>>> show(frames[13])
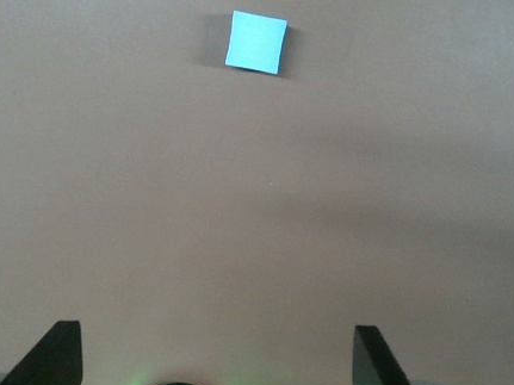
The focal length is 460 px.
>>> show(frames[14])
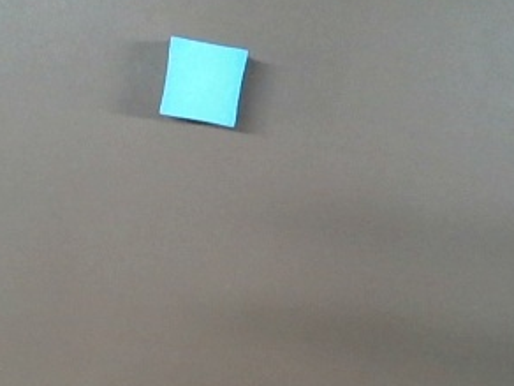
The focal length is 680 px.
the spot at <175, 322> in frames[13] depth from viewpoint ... 26.7 inches
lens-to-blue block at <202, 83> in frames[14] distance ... 21.3 inches
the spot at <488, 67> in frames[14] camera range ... 24.4 inches
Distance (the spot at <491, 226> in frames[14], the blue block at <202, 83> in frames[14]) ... 11.7 inches
